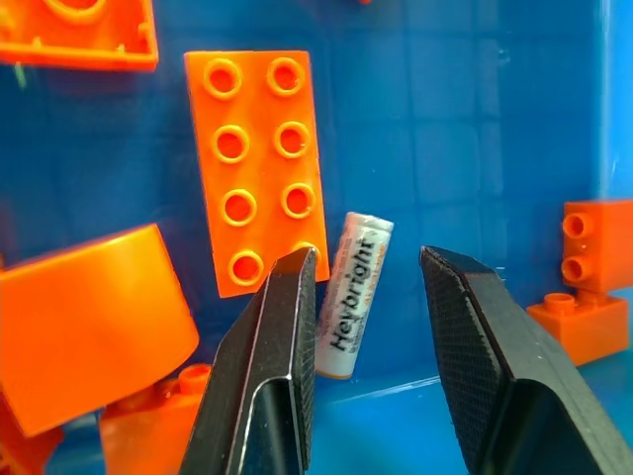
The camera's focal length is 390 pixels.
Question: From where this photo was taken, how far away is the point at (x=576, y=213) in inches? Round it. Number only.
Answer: 5

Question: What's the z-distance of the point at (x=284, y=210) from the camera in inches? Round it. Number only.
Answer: 4

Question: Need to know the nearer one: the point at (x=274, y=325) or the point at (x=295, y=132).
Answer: point at (x=274, y=325)

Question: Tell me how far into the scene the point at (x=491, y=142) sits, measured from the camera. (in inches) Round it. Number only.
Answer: 5

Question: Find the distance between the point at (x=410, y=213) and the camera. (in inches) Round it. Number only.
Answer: 5

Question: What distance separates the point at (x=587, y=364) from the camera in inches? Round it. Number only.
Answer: 5

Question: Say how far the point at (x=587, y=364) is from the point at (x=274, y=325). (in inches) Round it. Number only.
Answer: 5

